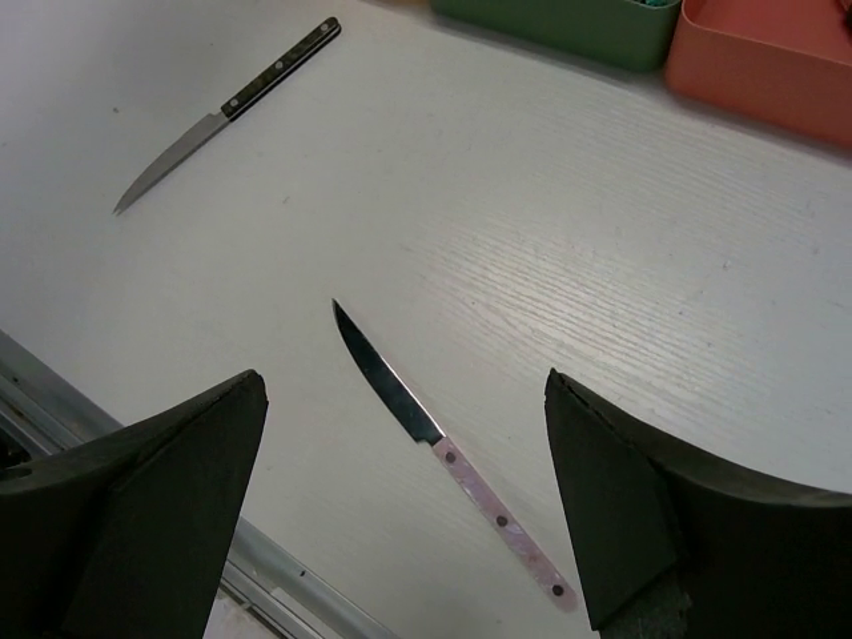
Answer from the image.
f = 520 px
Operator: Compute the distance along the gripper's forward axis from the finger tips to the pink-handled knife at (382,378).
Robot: It's 10.6 cm.
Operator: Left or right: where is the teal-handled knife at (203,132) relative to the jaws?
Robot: Should be left.
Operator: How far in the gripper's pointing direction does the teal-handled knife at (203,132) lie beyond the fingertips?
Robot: The teal-handled knife at (203,132) is 30.1 cm ahead.
